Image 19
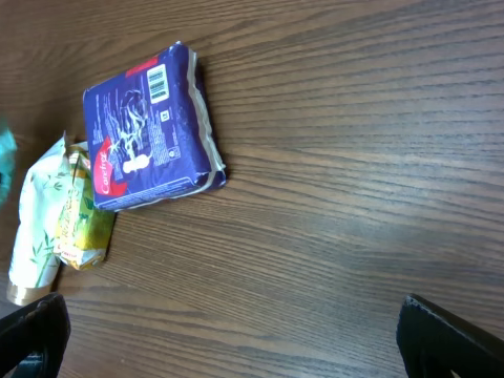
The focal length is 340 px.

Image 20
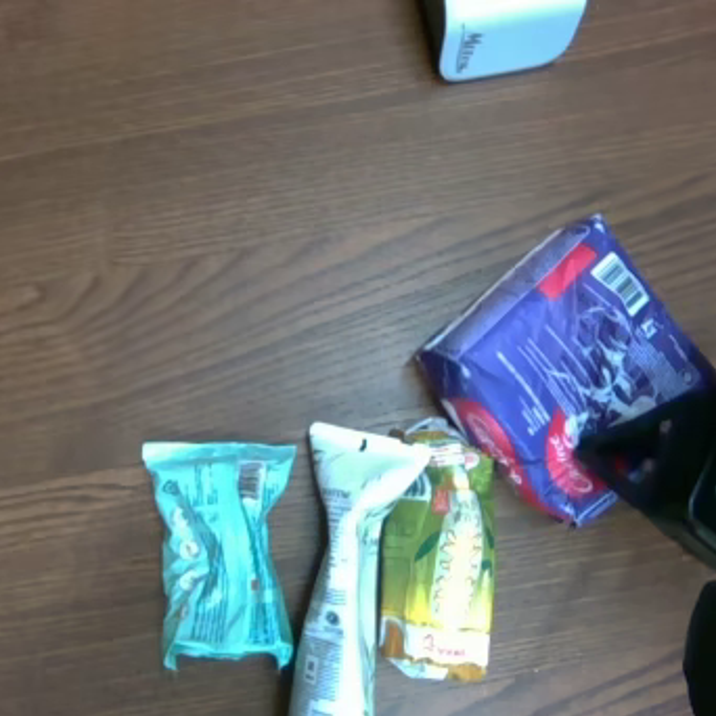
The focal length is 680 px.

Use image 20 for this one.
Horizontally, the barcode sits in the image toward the right.
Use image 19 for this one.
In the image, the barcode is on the left.
